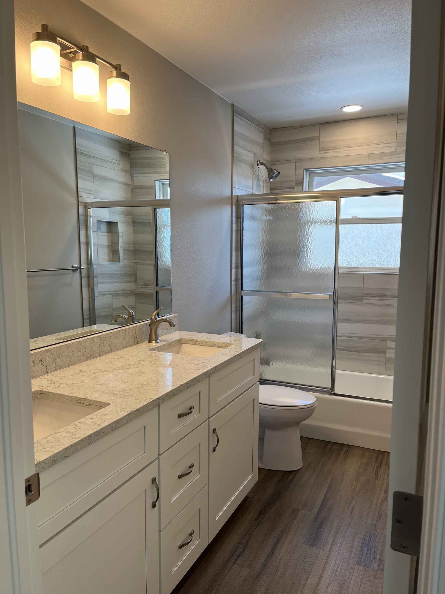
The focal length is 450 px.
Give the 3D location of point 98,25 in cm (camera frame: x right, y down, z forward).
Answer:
(-55, -119, 197)

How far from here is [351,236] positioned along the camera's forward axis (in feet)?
12.8

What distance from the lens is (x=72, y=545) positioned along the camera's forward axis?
1.15 metres

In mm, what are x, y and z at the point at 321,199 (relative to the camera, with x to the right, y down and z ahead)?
(688, -677, 3098)

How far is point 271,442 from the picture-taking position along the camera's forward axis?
2738mm

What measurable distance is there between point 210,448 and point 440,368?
149 cm

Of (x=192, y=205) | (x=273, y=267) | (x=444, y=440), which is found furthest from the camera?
(x=273, y=267)

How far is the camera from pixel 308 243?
3195mm

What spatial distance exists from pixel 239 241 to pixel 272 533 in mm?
2051

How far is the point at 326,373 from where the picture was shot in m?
3.23

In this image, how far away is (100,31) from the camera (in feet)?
6.51

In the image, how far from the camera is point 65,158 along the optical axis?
1840 millimetres

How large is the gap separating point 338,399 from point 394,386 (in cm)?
263

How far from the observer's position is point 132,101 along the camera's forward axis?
7.22 feet

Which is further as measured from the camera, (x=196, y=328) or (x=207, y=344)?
(x=196, y=328)

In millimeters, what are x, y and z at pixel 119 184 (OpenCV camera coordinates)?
(-497, -540, 2152)

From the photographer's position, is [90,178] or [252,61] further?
[252,61]

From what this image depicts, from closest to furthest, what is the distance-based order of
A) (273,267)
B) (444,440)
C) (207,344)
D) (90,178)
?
(444,440) → (90,178) → (207,344) → (273,267)

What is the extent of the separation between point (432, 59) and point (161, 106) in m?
2.10

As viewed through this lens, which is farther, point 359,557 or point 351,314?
point 351,314

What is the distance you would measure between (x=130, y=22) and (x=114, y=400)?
67.7 inches

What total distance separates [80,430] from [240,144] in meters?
2.69

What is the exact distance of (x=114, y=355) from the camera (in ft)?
6.68
